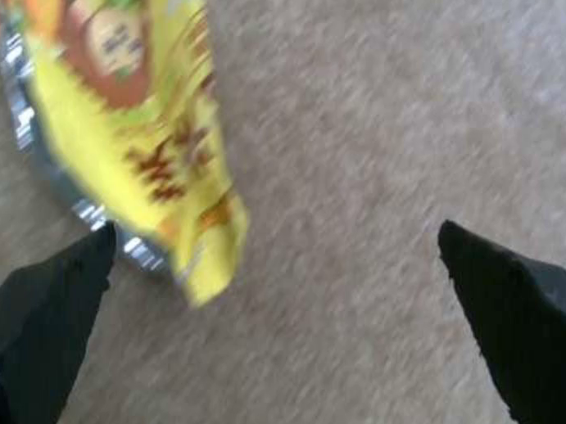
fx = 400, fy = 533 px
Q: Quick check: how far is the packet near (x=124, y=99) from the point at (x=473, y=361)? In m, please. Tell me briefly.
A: Close to 0.159 metres.
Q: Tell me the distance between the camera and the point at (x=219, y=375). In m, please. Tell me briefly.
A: Somewhere near 0.131 metres.
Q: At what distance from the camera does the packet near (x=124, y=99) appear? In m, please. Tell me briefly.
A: Somewhere near 0.122 metres.
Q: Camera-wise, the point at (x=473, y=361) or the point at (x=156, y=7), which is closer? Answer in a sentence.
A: That's the point at (x=156, y=7).
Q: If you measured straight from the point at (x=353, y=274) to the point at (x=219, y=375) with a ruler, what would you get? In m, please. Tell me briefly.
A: Around 0.061 metres, point to point.
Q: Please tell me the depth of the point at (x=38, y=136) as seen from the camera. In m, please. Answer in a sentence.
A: I'd say 0.114 metres.
